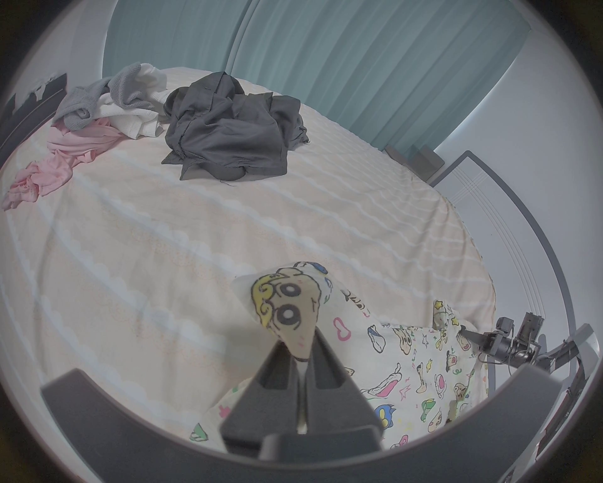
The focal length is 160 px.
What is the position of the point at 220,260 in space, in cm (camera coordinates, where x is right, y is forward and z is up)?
(-8.6, 16.4, -2.0)

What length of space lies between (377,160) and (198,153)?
78.8 cm

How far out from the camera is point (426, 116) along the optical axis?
34.69 inches

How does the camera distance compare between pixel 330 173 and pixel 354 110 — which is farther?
pixel 354 110

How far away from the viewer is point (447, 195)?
85.0 cm

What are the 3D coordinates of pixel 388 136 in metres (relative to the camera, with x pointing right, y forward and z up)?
(0.726, 1.108, 0.880)

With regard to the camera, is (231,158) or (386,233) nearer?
(231,158)

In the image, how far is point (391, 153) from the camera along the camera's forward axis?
113.3 centimetres

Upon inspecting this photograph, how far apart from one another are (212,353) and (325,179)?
366 millimetres

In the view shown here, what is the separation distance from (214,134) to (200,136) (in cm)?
2.2

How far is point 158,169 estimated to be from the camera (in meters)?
0.182

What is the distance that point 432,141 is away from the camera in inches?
40.70

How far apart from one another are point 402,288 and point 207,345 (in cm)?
31.2

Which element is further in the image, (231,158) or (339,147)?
(339,147)

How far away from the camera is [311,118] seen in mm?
632

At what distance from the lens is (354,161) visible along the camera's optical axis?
0.525 metres

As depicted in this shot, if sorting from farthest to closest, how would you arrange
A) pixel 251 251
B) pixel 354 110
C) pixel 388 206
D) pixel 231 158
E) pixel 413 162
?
1. pixel 413 162
2. pixel 354 110
3. pixel 388 206
4. pixel 231 158
5. pixel 251 251

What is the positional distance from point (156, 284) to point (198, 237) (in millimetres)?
68

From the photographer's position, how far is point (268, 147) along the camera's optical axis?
0.827 ft

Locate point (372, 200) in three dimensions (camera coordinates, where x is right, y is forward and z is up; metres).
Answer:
(0.191, 0.408, 0.111)

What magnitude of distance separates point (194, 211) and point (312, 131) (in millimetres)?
539

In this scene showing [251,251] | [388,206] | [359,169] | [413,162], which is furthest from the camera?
[413,162]

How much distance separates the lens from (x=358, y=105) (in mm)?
924
